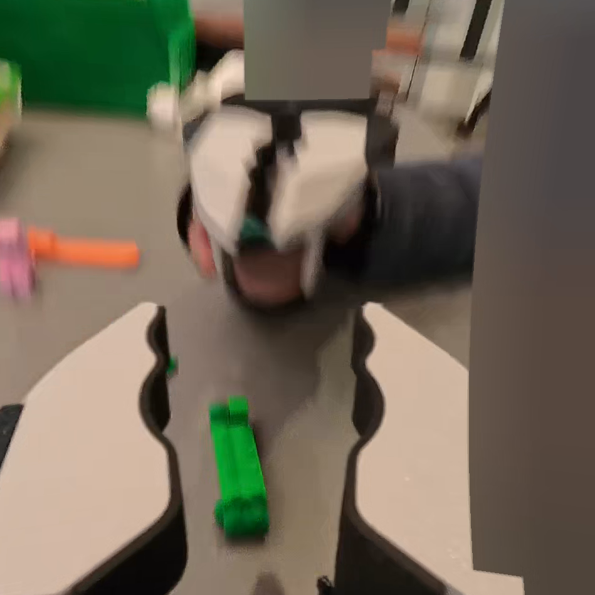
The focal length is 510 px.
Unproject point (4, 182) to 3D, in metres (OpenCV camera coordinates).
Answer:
(-0.239, -0.092, 0.404)

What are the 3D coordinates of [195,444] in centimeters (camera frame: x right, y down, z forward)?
(-4.4, 6.3, 20.7)

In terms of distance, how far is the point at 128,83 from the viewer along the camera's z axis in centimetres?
57.4

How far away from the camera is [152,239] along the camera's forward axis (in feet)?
1.158

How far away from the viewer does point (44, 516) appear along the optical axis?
2.61 inches

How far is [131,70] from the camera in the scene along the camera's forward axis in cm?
56.5

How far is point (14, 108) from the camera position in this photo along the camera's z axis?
0.459 m

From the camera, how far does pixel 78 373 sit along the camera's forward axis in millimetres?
95

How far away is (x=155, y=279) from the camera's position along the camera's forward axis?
310 millimetres

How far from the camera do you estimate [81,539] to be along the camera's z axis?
63mm

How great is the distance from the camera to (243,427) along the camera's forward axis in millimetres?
206
